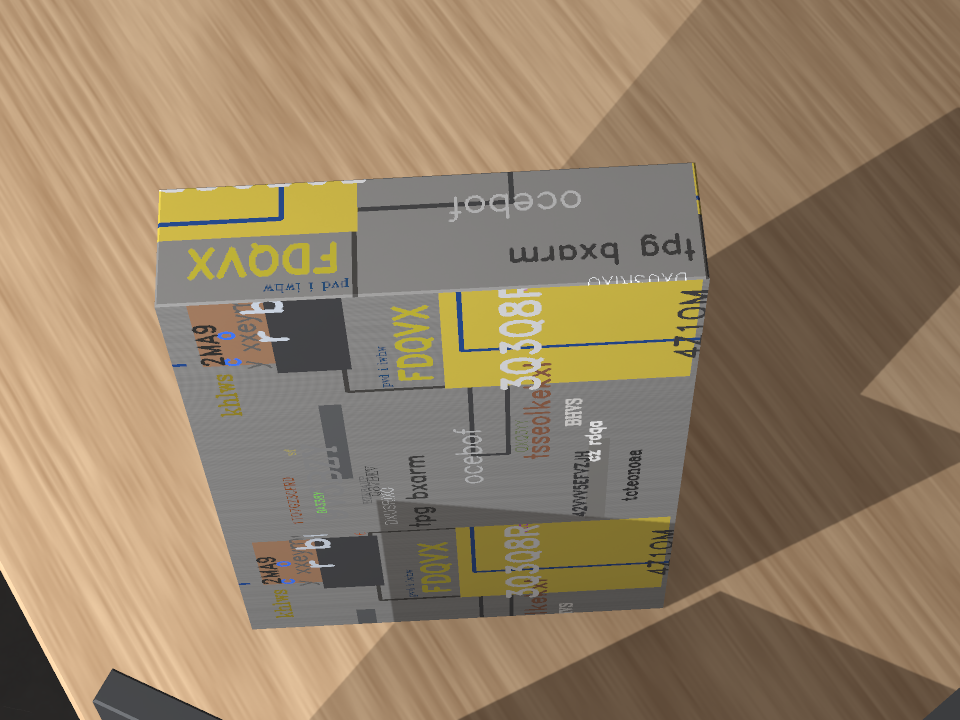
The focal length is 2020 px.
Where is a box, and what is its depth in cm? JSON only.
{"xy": [440, 386], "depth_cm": 77.2}
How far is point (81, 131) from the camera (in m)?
1.119
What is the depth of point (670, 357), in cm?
76.2
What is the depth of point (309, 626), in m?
0.966
